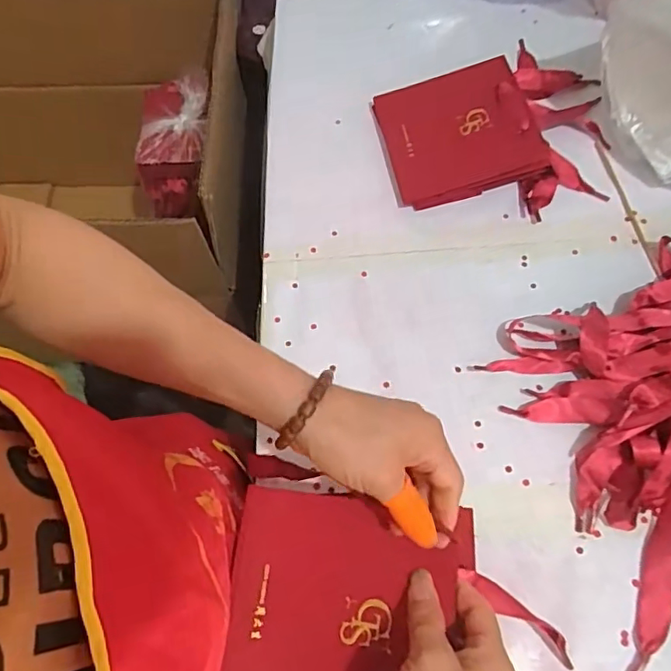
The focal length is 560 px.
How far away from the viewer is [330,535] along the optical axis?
0.356m

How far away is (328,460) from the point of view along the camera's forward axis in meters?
0.294

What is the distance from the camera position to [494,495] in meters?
0.433

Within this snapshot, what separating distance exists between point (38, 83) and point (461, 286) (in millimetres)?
779

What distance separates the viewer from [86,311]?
296 mm

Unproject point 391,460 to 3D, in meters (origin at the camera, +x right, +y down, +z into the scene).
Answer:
(0.029, 0.066, 0.293)

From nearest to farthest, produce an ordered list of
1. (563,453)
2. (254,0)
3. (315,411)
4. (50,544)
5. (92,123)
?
1. (50,544)
2. (315,411)
3. (563,453)
4. (254,0)
5. (92,123)

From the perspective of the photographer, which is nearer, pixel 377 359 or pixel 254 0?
pixel 377 359

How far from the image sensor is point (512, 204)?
54.3 cm

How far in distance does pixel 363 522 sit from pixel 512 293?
26.0 centimetres

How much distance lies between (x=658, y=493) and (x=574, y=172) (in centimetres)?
30.9

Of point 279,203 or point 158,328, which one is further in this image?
point 279,203

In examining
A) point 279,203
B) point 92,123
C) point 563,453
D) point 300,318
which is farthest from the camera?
point 92,123

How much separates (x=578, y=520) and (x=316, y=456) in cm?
24.3

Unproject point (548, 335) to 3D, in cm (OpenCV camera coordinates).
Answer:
(18.4, 0.0, 48.4)

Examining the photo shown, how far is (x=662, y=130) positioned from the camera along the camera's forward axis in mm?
524

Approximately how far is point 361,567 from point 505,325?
0.247 m

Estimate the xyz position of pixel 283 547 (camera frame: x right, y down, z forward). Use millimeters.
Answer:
(-33, 135, 359)

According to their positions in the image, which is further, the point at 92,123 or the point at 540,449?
the point at 92,123

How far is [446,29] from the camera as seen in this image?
0.666 m

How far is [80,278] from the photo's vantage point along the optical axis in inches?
11.55

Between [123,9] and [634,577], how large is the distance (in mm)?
864

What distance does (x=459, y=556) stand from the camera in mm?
364
